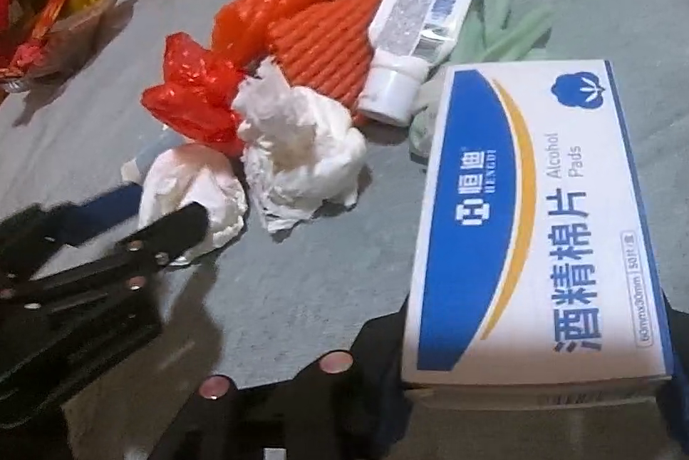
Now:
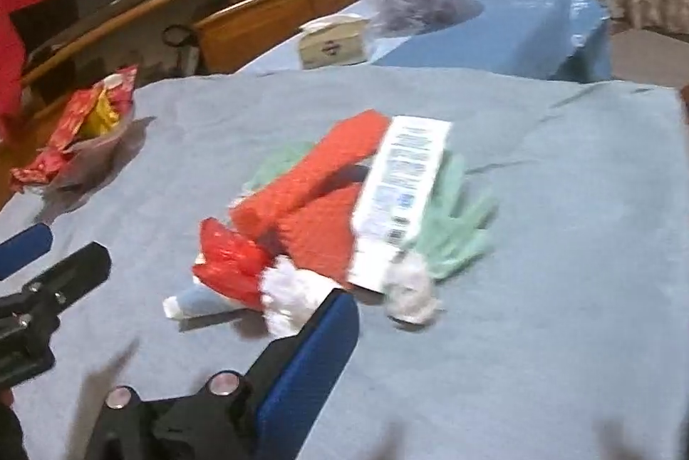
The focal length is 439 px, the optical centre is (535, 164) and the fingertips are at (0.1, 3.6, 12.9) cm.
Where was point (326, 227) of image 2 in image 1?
[334, 37]
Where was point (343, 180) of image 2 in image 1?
out of view
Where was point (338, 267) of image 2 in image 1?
[348, 89]
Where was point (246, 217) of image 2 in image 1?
[226, 22]
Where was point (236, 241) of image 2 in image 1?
[210, 61]
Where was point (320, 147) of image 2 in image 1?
out of view
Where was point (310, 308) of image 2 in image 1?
[299, 128]
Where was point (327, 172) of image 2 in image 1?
out of view
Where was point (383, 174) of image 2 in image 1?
out of view
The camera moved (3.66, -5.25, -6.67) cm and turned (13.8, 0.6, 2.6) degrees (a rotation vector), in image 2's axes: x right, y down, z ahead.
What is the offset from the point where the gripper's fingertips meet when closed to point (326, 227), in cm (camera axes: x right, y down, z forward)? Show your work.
Match in image 1: (334, 37)
Lens distortion: too large to triangulate
Depth ≈ 26.3 cm
Right of the camera ≈ -13.7 cm
Down from the camera ≈ 4.1 cm
Offset = (right, down, depth) − fingertips = (-13.7, 4.1, 26.3) − (0.1, 3.6, 12.9) = (-13.8, 0.5, 13.4) cm
Between the fingers? no
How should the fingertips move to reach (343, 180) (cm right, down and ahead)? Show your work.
Match in image 1: out of view, so can't triangulate
Depth ≈ 29.3 cm
Right of the camera ≈ -13.8 cm
Down from the camera ≈ 1.1 cm
Offset = (right, down, depth) − fingertips = (-13.8, 1.1, 29.3) − (0.1, 3.6, 12.9) = (-13.9, -2.5, 16.4) cm
Between the fingers? no
